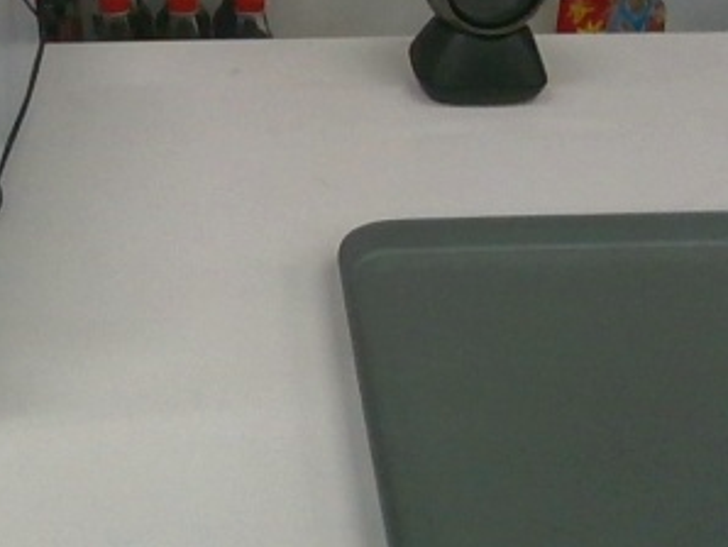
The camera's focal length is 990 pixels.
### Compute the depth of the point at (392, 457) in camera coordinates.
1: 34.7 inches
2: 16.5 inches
2

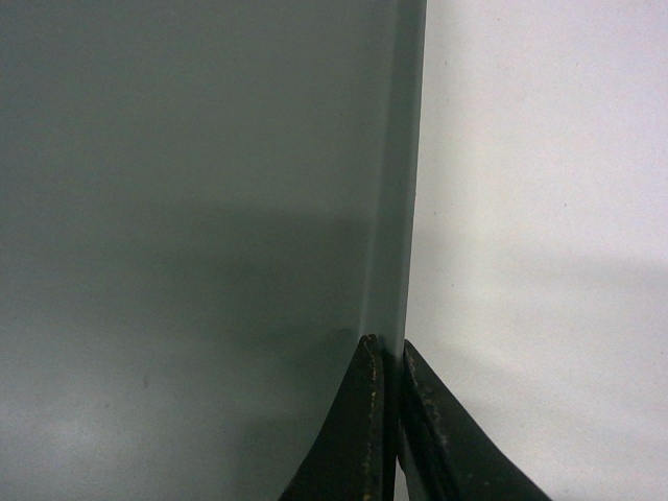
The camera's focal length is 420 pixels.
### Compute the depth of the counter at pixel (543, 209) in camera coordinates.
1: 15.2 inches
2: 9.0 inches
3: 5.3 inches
3

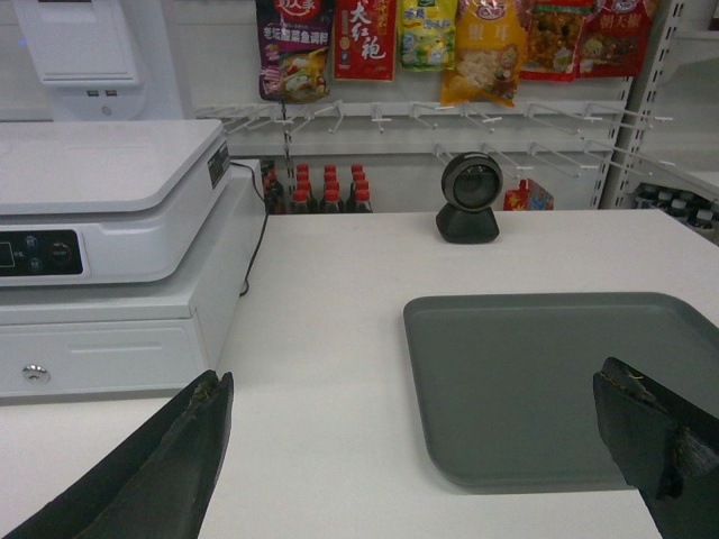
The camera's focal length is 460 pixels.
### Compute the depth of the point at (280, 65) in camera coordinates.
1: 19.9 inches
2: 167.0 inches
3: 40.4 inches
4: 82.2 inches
3

